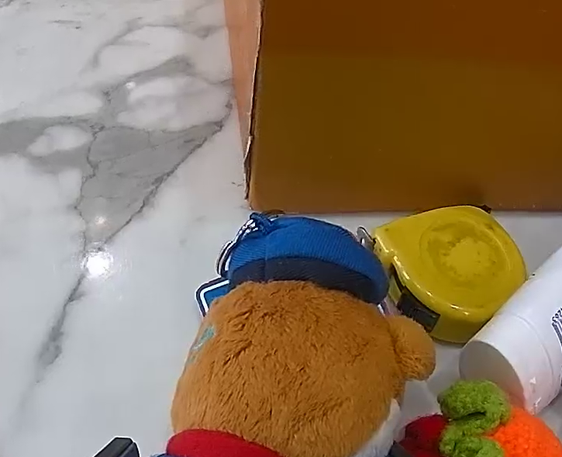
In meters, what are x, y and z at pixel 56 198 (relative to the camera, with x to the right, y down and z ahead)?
(-0.093, -0.014, 0.229)

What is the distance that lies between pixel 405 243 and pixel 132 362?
104 mm

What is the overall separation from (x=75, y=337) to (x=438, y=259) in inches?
5.13

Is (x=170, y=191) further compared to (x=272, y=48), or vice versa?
(x=170, y=191)

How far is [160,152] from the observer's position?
24.8 cm

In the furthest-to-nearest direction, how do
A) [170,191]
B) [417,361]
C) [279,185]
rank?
[170,191] → [279,185] → [417,361]

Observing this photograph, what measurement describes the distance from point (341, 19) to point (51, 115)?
162mm

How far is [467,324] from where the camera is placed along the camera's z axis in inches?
7.41

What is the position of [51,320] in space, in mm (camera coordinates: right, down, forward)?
(-83, 32, 195)

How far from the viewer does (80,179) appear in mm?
236

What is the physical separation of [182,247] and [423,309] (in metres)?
0.092

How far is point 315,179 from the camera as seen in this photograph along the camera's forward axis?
213 mm

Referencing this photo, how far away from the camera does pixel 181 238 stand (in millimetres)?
220

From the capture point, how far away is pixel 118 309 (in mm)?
200

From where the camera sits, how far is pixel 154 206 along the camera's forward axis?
229mm

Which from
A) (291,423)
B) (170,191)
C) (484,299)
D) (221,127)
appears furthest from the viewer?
(221,127)

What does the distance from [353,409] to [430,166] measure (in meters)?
0.114

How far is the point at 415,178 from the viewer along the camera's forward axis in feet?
0.712

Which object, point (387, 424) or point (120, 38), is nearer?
point (387, 424)

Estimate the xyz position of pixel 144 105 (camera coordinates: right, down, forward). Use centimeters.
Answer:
(-6.4, -6.0, 26.7)

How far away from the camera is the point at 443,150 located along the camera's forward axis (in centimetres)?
20.6

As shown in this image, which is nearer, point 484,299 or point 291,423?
point 291,423

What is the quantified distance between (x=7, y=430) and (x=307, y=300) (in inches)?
4.39
